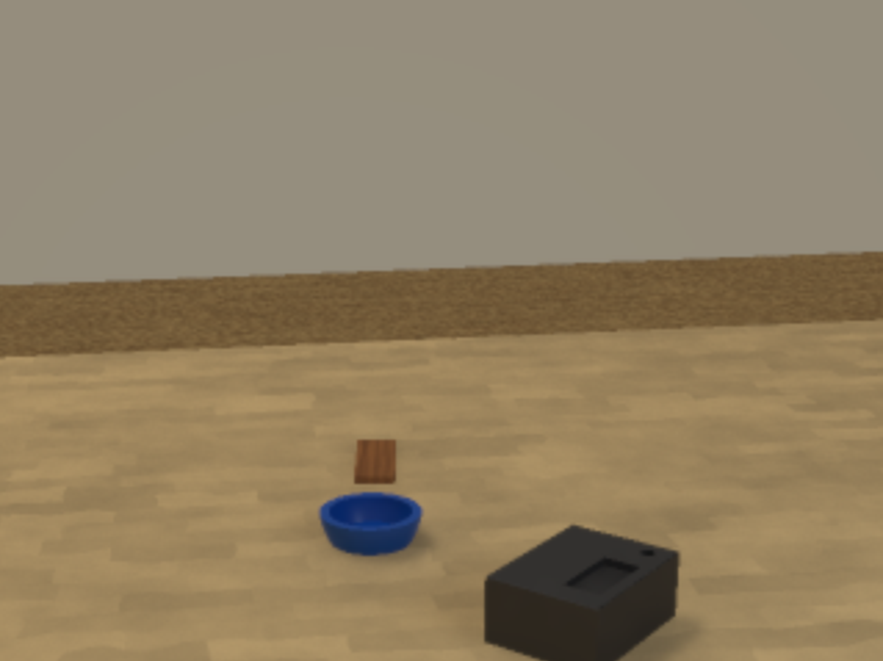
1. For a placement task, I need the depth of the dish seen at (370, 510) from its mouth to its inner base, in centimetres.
Approx. 1.3 cm
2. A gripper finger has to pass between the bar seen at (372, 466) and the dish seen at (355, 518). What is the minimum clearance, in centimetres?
Approx. 5.5 cm
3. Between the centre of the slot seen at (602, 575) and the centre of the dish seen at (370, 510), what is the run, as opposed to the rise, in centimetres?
Approx. 15.2 cm
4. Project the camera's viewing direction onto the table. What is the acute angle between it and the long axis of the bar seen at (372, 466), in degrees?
Approx. 1°
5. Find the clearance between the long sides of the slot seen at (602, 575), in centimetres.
Approx. 1.7 cm
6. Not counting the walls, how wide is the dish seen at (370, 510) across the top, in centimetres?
Approx. 4.3 cm
